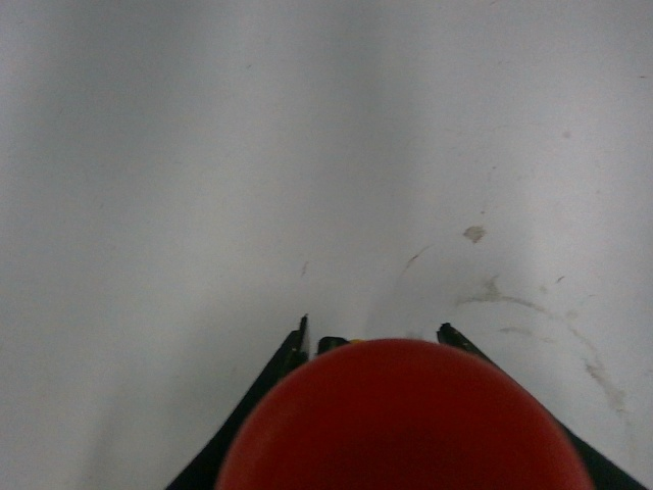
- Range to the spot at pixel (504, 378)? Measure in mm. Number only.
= 80
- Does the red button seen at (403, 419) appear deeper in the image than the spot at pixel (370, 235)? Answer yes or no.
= No.
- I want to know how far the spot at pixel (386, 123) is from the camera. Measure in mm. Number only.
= 127
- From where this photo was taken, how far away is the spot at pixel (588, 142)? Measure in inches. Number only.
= 4.7
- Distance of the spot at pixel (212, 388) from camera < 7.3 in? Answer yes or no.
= Yes.
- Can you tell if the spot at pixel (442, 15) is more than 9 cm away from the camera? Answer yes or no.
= Yes.
